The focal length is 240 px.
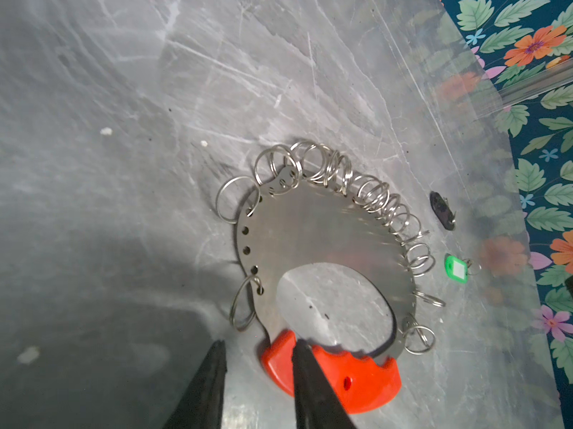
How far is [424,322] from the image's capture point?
0.22m

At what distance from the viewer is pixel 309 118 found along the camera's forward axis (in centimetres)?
16.8

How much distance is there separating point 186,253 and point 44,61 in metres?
0.08

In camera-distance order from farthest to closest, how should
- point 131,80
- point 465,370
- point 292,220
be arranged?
point 465,370, point 292,220, point 131,80

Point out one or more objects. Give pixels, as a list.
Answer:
- keyring (322, 230)

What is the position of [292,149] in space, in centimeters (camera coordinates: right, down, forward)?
(0.3, -3.8, 15.2)

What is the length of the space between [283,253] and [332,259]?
41 millimetres

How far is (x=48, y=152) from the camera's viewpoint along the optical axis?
75 millimetres

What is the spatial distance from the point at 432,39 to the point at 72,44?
1.456ft

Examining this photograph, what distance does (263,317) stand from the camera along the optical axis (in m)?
0.12

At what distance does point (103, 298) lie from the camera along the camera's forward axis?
7.9 cm

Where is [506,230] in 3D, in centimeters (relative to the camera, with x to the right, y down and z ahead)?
(37.2, 2.6, 45.4)

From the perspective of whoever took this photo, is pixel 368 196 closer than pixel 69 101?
No

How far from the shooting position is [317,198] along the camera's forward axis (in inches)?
6.27

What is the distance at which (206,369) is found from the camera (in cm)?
8.1

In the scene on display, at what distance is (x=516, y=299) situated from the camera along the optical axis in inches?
16.54

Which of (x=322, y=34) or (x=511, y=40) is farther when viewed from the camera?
(x=511, y=40)

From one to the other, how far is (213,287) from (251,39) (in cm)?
13.7
